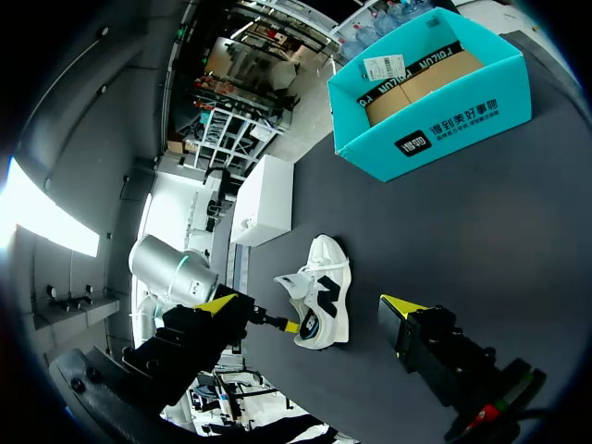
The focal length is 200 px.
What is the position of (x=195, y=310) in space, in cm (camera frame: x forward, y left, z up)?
(7.1, 5.2, -3.7)

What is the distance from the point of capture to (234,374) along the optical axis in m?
1.779

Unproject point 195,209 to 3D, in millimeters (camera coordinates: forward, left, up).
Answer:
(3702, 2493, 397)

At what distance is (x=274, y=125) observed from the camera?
3132 millimetres

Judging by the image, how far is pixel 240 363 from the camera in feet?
5.898

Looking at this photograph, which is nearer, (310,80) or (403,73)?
(403,73)

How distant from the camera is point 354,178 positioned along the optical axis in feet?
1.669

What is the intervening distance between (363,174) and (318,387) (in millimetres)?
633

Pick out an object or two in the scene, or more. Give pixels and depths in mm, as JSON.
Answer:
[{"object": "shoebox", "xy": [435, 111], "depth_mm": 208}, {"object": "shoe", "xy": [326, 298], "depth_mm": 421}]

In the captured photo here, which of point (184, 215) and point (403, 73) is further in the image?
point (184, 215)

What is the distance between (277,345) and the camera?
665 mm

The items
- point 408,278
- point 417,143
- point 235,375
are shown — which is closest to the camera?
point 417,143

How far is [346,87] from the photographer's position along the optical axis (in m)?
0.435

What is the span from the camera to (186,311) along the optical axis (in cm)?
6.8

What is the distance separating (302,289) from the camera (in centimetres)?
41.1

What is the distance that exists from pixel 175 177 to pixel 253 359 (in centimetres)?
461.7

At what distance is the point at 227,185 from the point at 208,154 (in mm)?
1521

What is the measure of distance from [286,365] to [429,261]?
62.3cm
